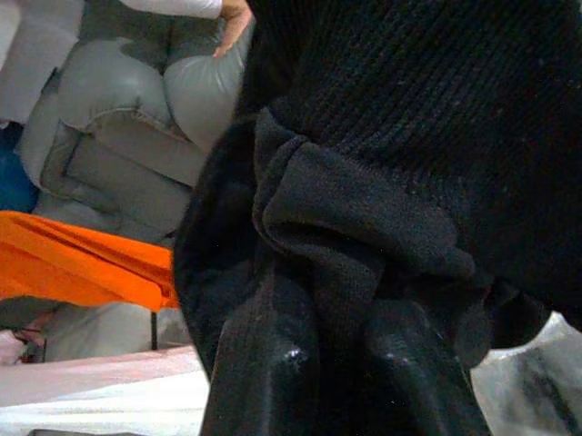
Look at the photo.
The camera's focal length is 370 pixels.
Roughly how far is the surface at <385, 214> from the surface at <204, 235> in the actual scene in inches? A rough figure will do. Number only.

2

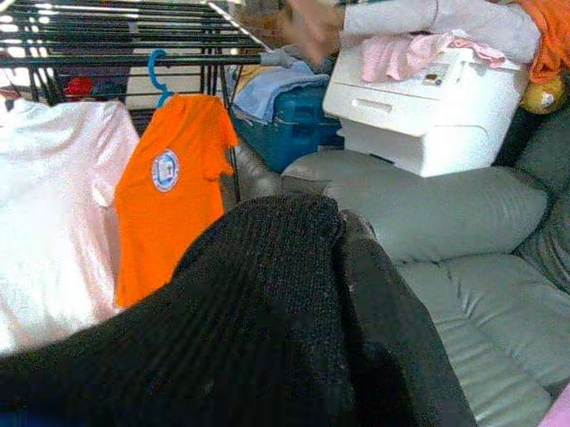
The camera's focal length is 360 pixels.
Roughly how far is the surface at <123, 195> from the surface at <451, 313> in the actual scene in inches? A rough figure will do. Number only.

24

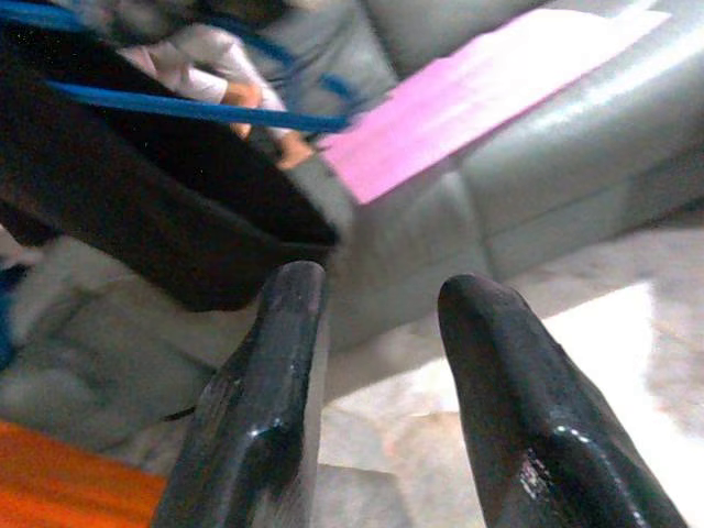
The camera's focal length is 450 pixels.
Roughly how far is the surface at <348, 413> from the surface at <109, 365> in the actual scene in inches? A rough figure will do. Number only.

21

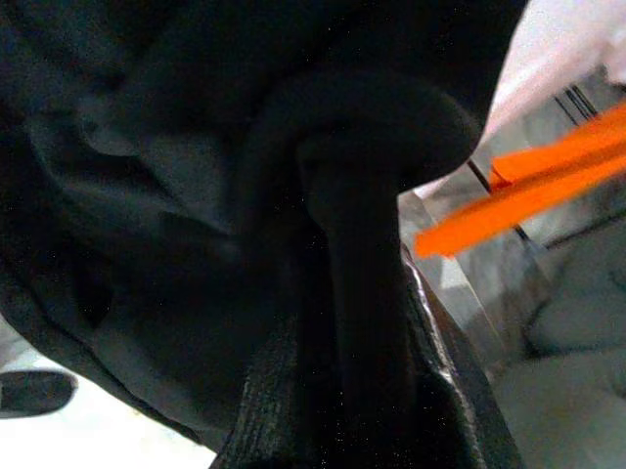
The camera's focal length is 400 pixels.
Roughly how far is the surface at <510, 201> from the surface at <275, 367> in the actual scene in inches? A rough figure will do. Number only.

26

